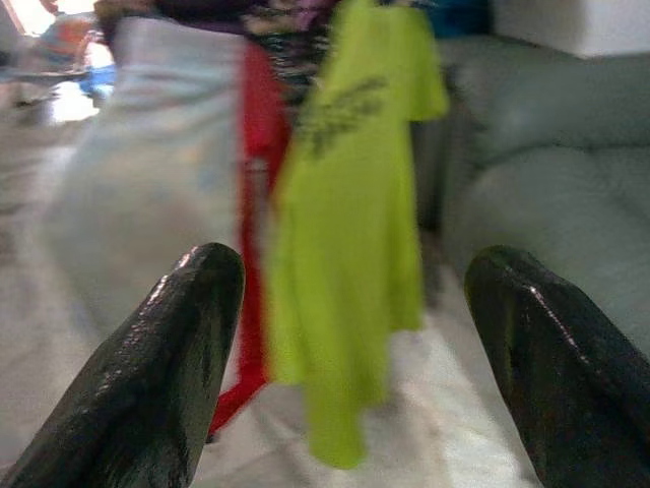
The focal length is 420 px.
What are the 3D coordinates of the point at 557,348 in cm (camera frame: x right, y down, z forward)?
(3.7, 1.7, 6.7)

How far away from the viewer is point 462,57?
92.3cm

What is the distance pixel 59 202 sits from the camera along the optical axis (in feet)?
1.04

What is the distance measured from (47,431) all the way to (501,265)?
0.08 meters

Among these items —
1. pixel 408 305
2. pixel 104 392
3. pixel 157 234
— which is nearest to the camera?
pixel 104 392

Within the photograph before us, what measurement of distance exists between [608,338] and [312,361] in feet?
1.51

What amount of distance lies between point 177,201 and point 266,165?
6.85 inches

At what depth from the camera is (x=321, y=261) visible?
0.44 m

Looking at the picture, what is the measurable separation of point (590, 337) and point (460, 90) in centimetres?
93.0

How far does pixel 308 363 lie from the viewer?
1.659ft

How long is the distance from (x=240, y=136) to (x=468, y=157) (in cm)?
56.7

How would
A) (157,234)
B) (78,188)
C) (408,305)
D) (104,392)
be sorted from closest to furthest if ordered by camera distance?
(104,392)
(78,188)
(157,234)
(408,305)

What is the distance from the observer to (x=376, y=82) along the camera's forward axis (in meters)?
0.47

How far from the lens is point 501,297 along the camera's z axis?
0.09m

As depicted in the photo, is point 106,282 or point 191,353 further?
point 106,282

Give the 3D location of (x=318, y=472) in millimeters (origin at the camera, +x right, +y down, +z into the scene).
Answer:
(-20, 451, 810)

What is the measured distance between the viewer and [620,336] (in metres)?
0.07

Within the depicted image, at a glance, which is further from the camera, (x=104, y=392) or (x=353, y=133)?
(x=353, y=133)

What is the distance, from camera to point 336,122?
0.41 metres

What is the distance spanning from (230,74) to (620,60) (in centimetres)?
84.8

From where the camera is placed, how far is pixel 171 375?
62mm

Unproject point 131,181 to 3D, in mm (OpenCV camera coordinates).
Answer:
(-180, -56, 377)
